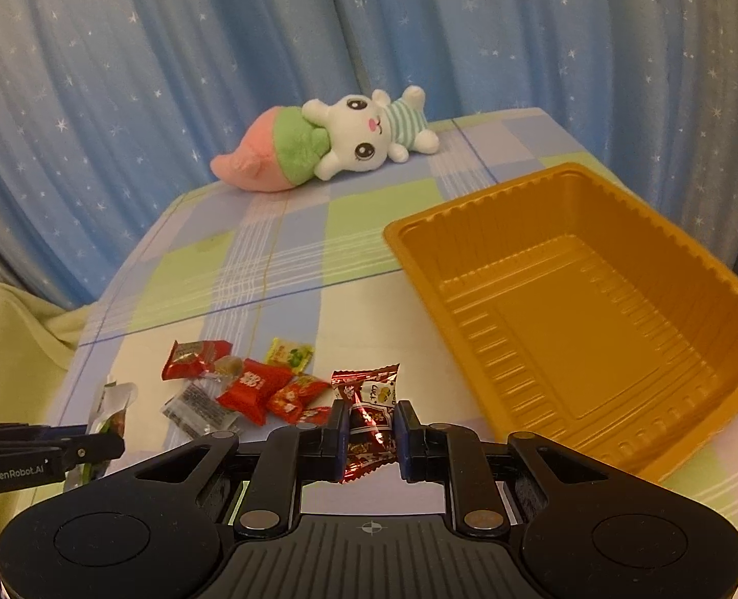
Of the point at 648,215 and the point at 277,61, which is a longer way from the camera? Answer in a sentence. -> From the camera's viewpoint, the farther of the point at 648,215 and the point at 277,61 is the point at 277,61.
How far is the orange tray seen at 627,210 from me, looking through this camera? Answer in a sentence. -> The orange tray seen at 627,210 appears at a camera distance of 10.4 inches.
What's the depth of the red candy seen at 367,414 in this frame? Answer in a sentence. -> The red candy seen at 367,414 is at a depth of 5.4 inches.
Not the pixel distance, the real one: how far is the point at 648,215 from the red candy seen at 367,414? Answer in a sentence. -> The 3D distance between the point at 648,215 and the red candy seen at 367,414 comes to 10.8 inches.
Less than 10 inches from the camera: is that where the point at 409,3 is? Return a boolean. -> False
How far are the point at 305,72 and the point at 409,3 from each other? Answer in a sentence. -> The straight-line distance between the point at 305,72 and the point at 409,3 is 10.0 inches.
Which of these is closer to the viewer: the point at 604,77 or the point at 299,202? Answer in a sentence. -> Of the two, the point at 604,77 and the point at 299,202, the one nearest the camera is the point at 299,202.
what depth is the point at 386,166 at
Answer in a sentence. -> The camera's distance to the point at 386,166 comes out to 21.7 inches.
